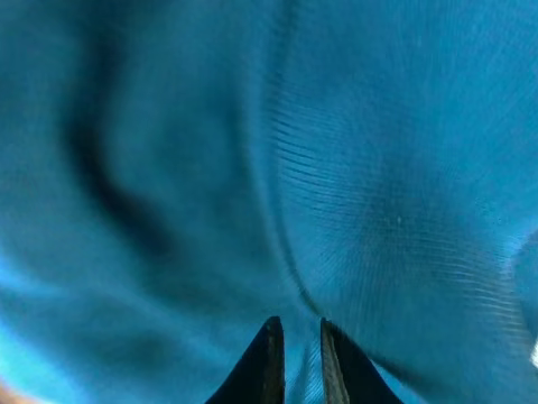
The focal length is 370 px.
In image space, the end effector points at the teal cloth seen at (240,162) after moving up.
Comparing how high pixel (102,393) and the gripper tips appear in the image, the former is lower.
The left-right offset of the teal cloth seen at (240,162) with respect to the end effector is 3cm left.
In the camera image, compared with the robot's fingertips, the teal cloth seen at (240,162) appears higher.
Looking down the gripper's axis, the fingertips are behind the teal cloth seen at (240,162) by 7cm.
